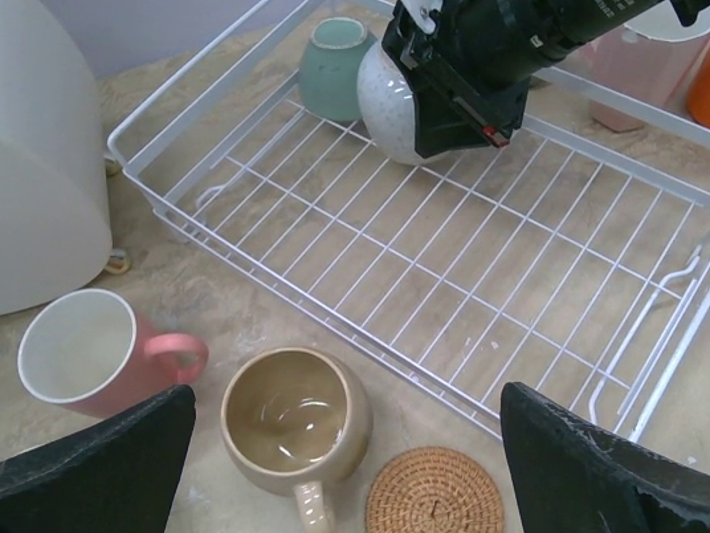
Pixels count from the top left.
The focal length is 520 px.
Counting only the direction the gripper points, the pink mug seen at x=93, y=357 is ahead of the jaw tips by 15.9 cm.
The gripper's remaining advance to be level with the dish rack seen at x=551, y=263 is 24.9 cm.
The separation between the fingertips and the beige mug seen at x=296, y=413 measures 25.9 cm.
Depth-wise, along the approach, the light blue mug seen at x=339, y=41 lies in front of the fingers by 38.1 cm.
Measured along the approach axis, the fingertips are short of the cork coaster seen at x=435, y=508 by 6.2 cm.
To line the gripper up with the dish rack, it needs to move 16.4 cm to the right.
